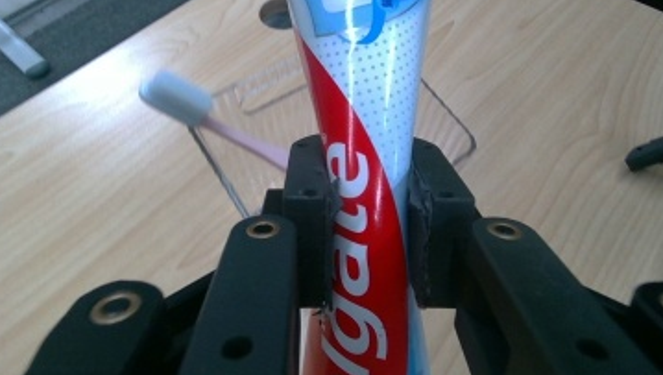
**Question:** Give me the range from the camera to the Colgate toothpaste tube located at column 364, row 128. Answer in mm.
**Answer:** 85 mm

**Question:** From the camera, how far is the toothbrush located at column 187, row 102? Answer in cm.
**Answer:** 16.4 cm

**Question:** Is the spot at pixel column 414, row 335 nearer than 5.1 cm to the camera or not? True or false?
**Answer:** false

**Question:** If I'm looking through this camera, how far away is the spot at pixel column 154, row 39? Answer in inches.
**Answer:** 14.5 in

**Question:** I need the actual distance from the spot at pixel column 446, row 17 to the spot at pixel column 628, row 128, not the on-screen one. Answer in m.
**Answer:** 0.187 m

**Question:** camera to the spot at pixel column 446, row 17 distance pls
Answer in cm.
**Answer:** 38.4 cm

